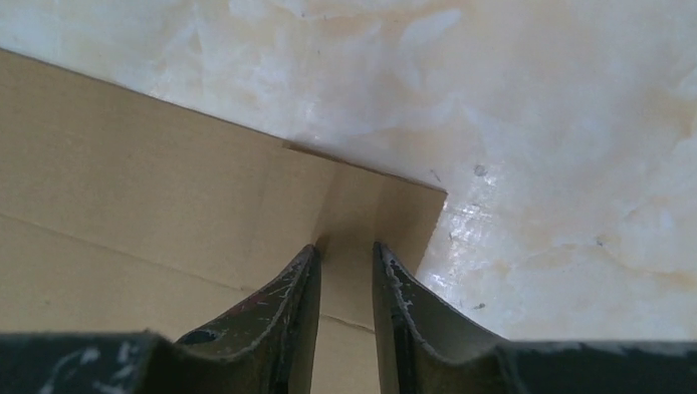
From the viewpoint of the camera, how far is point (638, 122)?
0.133 metres

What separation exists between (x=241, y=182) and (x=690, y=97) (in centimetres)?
14.6

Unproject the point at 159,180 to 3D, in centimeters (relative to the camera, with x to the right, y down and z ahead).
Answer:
(-6.6, -0.6, 15.2)

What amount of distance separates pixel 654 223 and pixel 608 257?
18mm

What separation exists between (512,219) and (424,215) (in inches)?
1.18

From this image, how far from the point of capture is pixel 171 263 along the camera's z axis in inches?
6.37

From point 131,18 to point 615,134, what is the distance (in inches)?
6.21

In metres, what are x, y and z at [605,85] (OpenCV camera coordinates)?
(0.079, -0.034, 0.131)

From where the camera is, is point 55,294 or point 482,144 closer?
point 482,144

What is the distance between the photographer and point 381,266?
5.05 inches

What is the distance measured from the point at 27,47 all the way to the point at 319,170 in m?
0.104

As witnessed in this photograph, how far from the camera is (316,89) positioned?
0.455 ft

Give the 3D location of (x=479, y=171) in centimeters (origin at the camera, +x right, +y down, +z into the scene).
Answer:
(4.3, -0.8, 14.3)

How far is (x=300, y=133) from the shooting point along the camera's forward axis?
143 millimetres

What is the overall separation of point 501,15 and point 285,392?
117 mm

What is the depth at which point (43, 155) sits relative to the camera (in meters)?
0.153

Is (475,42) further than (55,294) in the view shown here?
No

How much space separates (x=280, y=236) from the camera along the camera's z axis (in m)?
0.155

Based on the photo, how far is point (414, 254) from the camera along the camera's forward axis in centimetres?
15.3

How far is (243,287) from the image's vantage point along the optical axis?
162 mm
